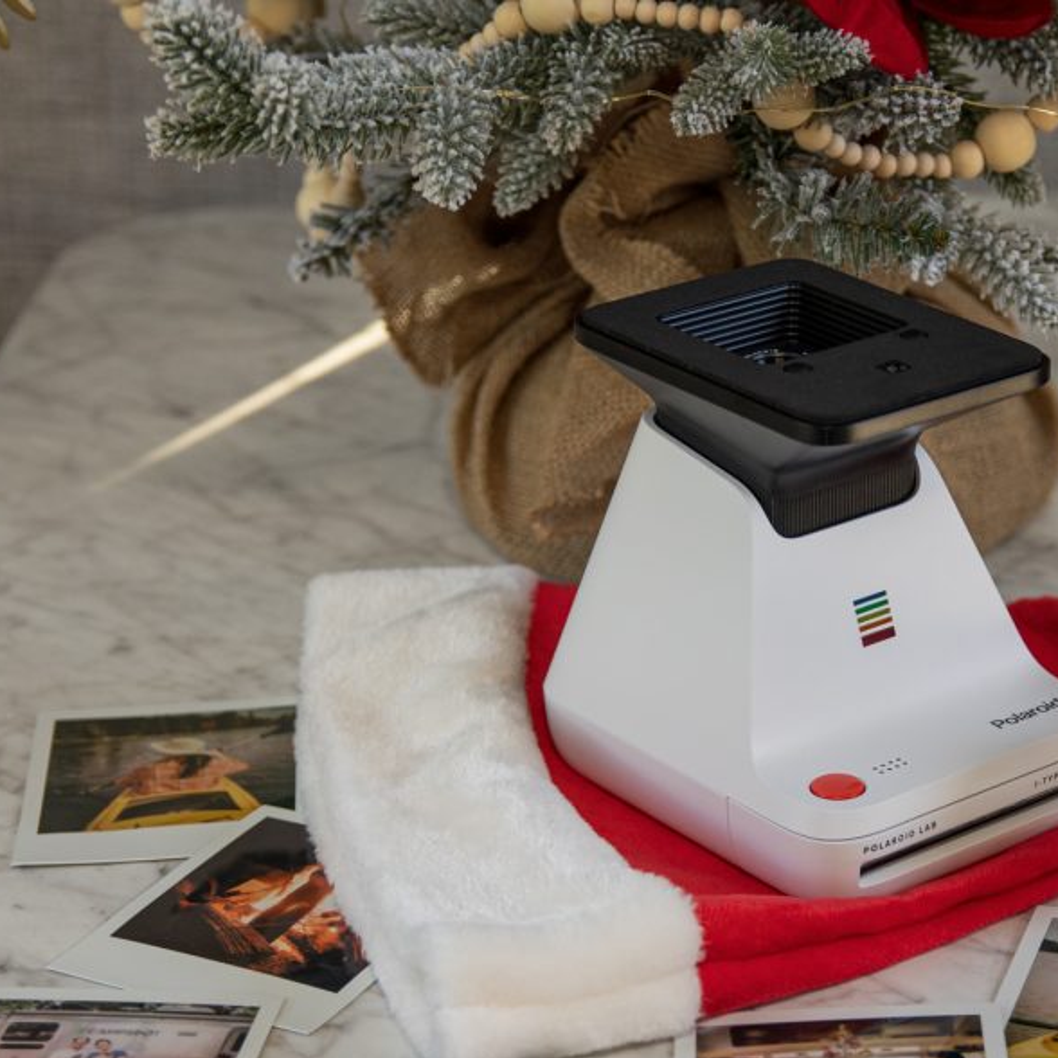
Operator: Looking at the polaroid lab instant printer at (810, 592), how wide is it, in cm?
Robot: 12.2 cm
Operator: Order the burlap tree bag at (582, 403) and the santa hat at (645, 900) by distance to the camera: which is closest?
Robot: the santa hat
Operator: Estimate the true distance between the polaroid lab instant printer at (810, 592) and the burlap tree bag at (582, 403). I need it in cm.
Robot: 15.7 cm
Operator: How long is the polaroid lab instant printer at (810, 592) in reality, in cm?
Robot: 17.8 cm
